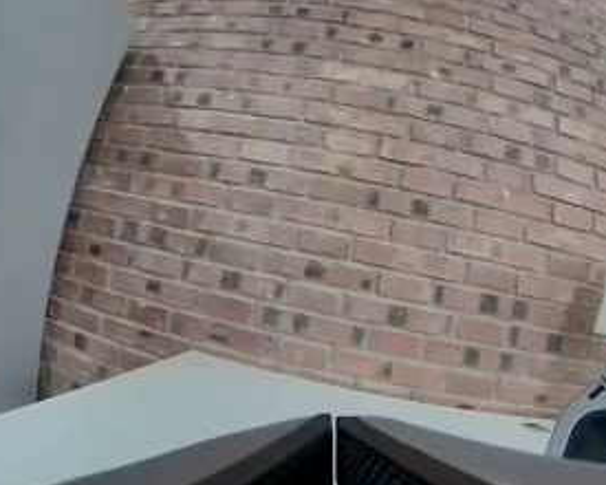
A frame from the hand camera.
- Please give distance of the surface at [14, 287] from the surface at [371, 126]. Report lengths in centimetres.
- 83 centimetres.
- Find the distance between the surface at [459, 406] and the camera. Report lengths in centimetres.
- 61 centimetres.
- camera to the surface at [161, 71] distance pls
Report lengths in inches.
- 31 inches.
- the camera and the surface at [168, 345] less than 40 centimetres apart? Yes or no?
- No.
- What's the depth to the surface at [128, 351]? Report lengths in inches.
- 27 inches.
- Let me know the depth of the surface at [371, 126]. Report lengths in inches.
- 28 inches.
